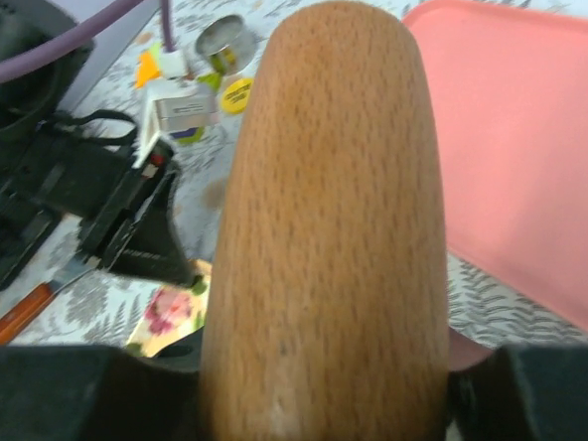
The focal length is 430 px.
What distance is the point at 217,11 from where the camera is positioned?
62.8cm

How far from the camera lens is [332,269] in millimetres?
52

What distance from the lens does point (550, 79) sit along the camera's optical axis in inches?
12.64

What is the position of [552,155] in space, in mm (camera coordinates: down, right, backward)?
(-47, 186, -293)

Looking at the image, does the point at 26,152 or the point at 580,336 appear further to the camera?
the point at 26,152

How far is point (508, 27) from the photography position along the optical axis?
1.196ft

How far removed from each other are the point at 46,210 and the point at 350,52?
57.5 centimetres

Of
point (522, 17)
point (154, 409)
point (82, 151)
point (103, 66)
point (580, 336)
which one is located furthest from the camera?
point (103, 66)

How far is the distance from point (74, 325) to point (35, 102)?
0.26 m

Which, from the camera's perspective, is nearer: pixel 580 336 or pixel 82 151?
pixel 580 336

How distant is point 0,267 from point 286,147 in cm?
59.3

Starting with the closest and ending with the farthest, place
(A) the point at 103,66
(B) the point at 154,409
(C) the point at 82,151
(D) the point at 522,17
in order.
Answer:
(B) the point at 154,409
(C) the point at 82,151
(D) the point at 522,17
(A) the point at 103,66

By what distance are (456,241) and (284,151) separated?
0.27m

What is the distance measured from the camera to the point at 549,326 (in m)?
0.25

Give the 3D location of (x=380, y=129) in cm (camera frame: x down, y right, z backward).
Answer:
(-1.3, 1.2, -5.9)

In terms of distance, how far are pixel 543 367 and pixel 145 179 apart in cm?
31.0

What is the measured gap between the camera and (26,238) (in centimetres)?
54.2

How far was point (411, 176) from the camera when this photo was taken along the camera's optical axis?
59 millimetres

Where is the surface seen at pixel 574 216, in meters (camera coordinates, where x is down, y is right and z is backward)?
(-0.003, 0.185, -0.267)

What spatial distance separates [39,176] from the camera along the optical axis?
0.29 meters

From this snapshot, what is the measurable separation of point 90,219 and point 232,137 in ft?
0.64

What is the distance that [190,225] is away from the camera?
0.44 m

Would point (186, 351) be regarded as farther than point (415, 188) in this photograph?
Yes
